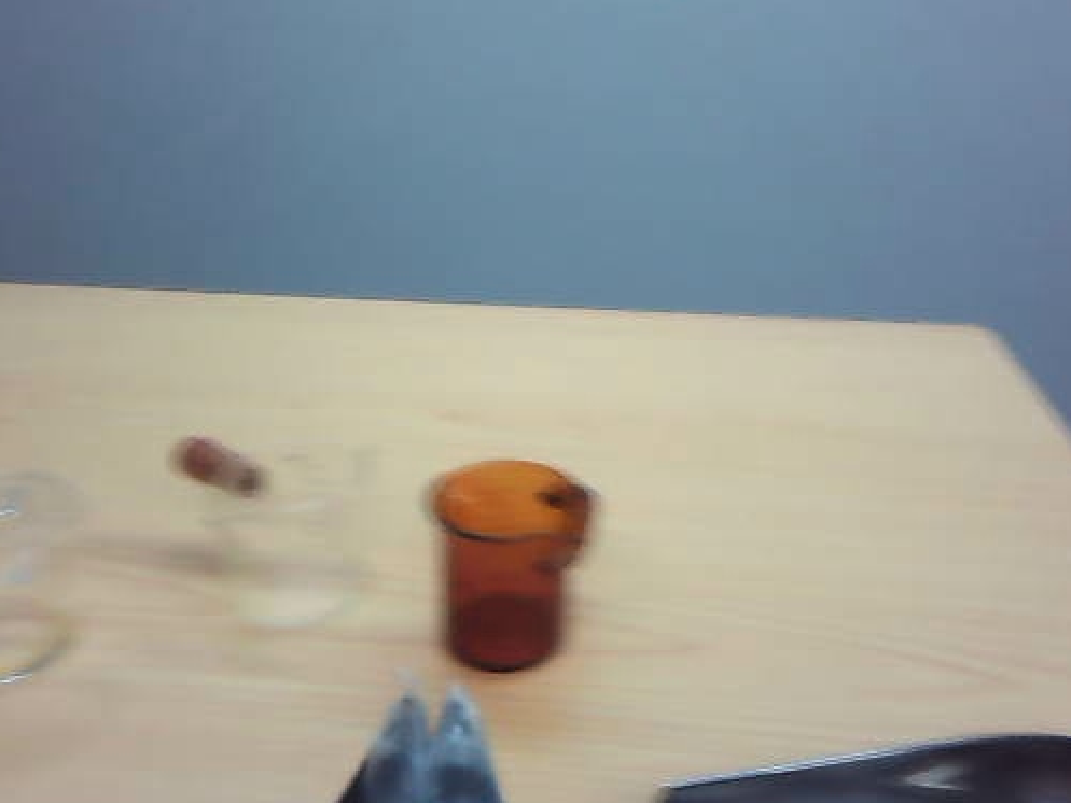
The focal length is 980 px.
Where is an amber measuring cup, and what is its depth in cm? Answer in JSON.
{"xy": [511, 517], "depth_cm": 39.6}
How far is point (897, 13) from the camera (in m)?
1.65
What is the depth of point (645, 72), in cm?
169.8
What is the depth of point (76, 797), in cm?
31.6
